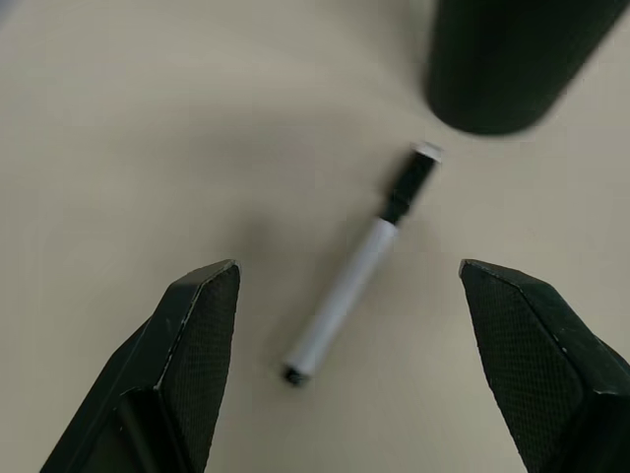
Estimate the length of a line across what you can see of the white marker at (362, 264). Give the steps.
Real span ≈ 1.0 cm
Edges: (351, 258), (373, 271)
Span in pixels = √((373 − 351)² + (271 − 258)²) = 26 px
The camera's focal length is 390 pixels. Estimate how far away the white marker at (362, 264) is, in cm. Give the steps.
Distance from the camera = focal length × real span / span in pixels = 390 × 1.0 / 26 = 15.0 cm
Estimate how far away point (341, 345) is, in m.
0.14
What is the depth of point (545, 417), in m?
0.07
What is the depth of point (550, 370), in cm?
6.5
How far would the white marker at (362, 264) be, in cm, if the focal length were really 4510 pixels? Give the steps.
Distance from the camera = focal length × real span / span in pixels = 4510 × 1.0 / 26 = 173.5 cm
